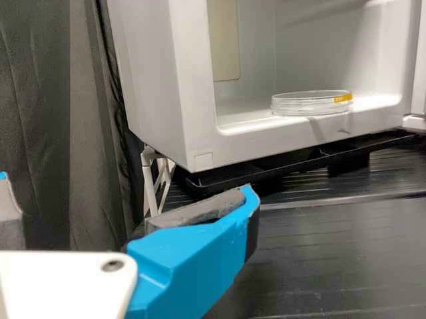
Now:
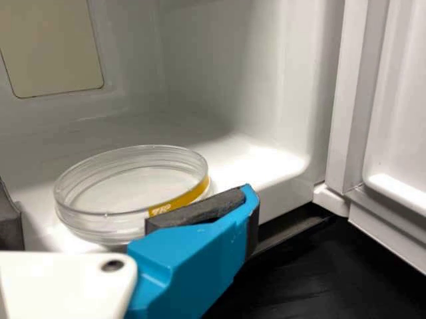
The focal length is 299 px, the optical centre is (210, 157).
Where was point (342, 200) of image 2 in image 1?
[423, 118]
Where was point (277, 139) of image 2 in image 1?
[378, 89]
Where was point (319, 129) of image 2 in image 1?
[407, 77]
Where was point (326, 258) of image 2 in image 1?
[413, 156]
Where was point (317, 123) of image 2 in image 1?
[405, 73]
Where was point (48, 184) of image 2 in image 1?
[247, 112]
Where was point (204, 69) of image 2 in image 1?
[316, 59]
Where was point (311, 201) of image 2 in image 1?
[401, 126]
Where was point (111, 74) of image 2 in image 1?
[244, 70]
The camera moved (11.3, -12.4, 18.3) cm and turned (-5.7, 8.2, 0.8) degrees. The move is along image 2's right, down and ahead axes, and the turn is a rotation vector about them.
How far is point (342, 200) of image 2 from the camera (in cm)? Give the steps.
Same point in image 1: (423, 118)
Lens distortion: small
With the camera's turn undone = (423, 118) rotated by (5.7, -8.2, -0.8) degrees = (366, 89)
Disparity in y = 89 - 200 = -111 px
Pixels from centre = 89 - 157 = -68 px
Depth = (focal length * move down - pixels from centre * move ahead) / disparity = (299 * (-12.4) - (-68) * 18.3) / (-111) = (-3707.6 - (-1244.4)) / (-111) = -2463.2 / (-111) = 22.2 cm
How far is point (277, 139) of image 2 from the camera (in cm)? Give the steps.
Same point in image 1: (378, 89)
Lens distortion: small
With the camera's turn undone = (378, 89) rotated by (5.7, -8.2, -0.8) degrees = (328, 61)
Disparity in y = 61 - 139 = -78 px
Pixels from centre = 61 - 157 = -96 px
Depth = (focal length * move down - pixels from centre * move ahead) / disparity = (299 * (-12.4) - (-96) * 18.3) / (-78) = (-3707.6 - (-1756.8)) / (-78) = -1950.8 / (-78) = 25.0 cm
